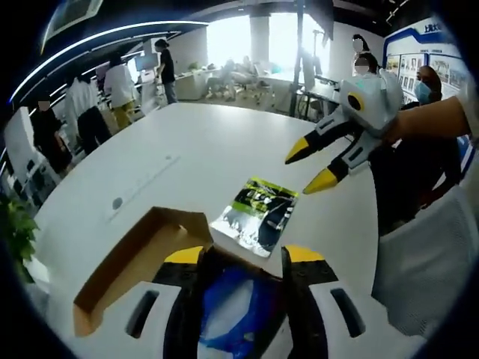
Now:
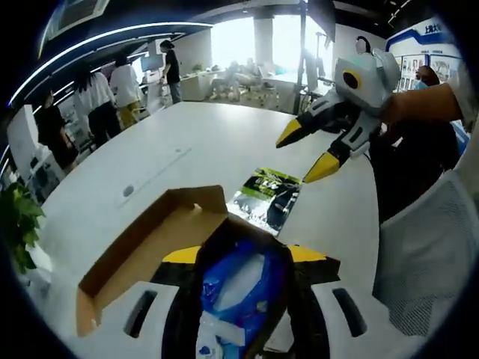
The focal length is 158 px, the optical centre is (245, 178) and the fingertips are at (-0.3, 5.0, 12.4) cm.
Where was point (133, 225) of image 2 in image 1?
[122, 242]
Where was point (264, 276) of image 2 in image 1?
[251, 311]
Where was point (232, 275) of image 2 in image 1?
[219, 304]
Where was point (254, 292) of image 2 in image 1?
[240, 325]
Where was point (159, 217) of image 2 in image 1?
[146, 235]
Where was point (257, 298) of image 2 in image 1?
[244, 330]
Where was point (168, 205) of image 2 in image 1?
[154, 222]
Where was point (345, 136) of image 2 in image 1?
[345, 154]
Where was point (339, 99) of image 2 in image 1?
[344, 118]
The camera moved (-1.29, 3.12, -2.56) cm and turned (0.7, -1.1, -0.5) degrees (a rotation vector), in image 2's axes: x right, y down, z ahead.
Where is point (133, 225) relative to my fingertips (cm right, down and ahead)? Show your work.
Same point in image 1: (122, 242)
Lens distortion: too large to triangulate
Depth by eye: about 22.0 cm
Right of the camera: about -19.8 cm
Down from the camera: about 8.4 cm
From the fingertips = (right, down, depth) - fingertips = (-19.8, 8.4, 22.0) - (-0.3, 5.0, 12.4) = (-19.5, 3.4, 9.6) cm
Between the fingers? no
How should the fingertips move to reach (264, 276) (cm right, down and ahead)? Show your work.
Same point in image 1: (251, 311)
Lens distortion: too large to triangulate
Depth by eye: about 14.8 cm
Right of the camera: about 2.1 cm
Down from the camera: about 10.7 cm
From the fingertips = (right, down, depth) - fingertips = (2.1, 10.7, 14.8) - (-0.3, 5.0, 12.4) = (2.4, 5.7, 2.4) cm
Between the fingers? no
